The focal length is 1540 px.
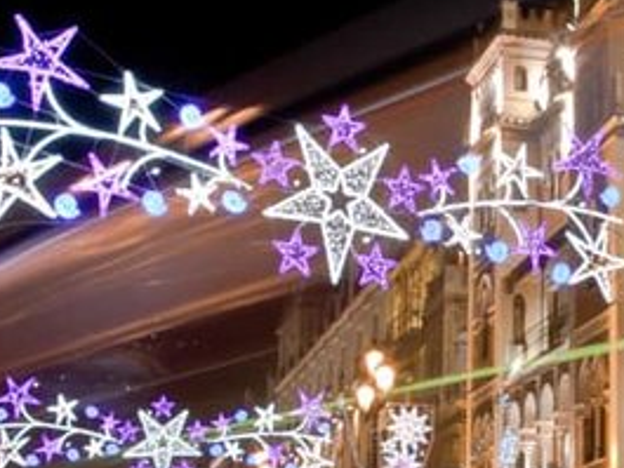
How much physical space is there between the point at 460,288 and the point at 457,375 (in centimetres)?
397

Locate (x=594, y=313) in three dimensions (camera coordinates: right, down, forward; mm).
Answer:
(7381, 2107, 40017)

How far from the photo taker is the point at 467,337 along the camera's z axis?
52626 millimetres

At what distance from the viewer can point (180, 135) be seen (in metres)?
15.8

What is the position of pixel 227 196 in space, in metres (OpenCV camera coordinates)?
(-0.78, -0.36, 15.02)

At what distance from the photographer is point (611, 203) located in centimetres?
1834

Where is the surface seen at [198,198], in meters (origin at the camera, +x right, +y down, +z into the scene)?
(-1.02, -0.33, 14.70)

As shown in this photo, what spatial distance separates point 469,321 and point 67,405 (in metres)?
24.7

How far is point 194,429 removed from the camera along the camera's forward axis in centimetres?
3435

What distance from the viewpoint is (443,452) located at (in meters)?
55.1

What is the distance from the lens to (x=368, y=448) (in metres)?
66.7

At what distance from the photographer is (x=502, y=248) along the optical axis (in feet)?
54.1

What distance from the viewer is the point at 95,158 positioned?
554 inches

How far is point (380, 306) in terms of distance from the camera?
2689 inches
